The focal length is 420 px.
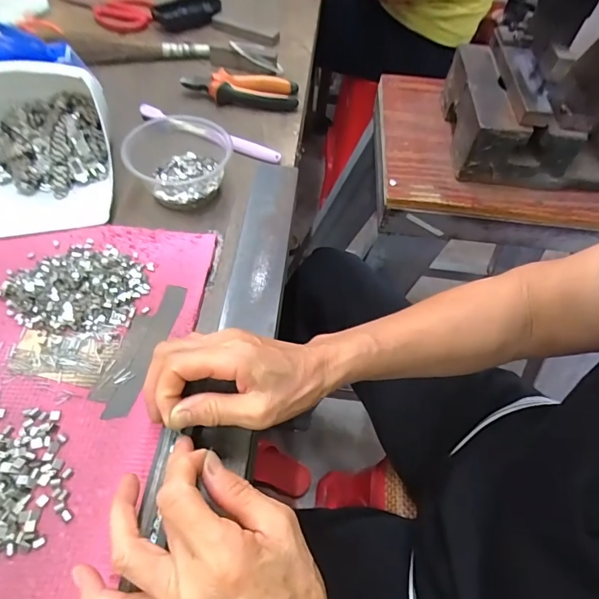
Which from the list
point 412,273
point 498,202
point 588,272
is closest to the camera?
point 588,272

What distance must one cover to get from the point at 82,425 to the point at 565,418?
0.335 meters

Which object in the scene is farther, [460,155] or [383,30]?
[383,30]

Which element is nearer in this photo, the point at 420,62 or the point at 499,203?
the point at 499,203

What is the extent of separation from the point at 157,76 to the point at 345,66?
0.681 metres

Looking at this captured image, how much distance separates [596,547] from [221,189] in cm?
42.5

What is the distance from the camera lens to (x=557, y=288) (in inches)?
12.70

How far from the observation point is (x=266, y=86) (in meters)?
0.562

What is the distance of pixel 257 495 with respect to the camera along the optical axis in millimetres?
244

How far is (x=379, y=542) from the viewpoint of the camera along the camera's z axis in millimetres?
468

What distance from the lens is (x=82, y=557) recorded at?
0.262 meters

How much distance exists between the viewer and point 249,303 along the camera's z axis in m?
0.378

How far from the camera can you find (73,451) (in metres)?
0.295

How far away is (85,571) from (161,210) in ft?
1.061

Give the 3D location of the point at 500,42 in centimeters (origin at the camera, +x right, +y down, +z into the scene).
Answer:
(28.4, -36.3, 58.8)

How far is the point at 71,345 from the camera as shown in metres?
0.337

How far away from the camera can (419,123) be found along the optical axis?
62.1 cm

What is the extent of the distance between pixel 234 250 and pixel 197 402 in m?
0.184

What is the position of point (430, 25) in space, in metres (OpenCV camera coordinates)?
(0.310, -0.649, 0.984)

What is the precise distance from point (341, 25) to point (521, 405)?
0.941m

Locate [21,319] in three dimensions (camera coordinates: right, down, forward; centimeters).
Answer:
(-23.1, 1.6, 34.6)

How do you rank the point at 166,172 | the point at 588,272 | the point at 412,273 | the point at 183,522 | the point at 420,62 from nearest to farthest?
the point at 183,522 → the point at 588,272 → the point at 166,172 → the point at 412,273 → the point at 420,62
